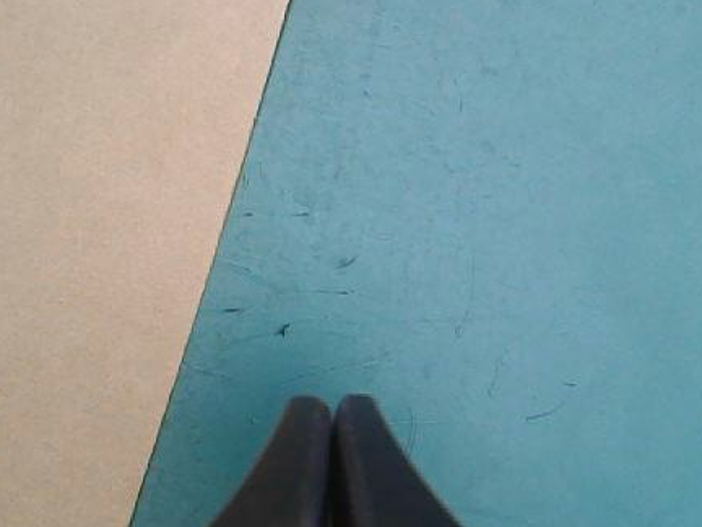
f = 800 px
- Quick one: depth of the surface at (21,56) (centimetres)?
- 28.1 centimetres.
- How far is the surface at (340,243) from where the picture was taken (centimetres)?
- That's 28.6 centimetres.
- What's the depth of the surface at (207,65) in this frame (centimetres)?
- 28.8 centimetres, roughly.
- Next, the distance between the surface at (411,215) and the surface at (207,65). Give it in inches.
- About 3.6 inches apart.
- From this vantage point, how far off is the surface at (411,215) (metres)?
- Maybe 0.290 metres.
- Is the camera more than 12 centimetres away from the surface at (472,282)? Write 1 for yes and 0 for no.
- 1
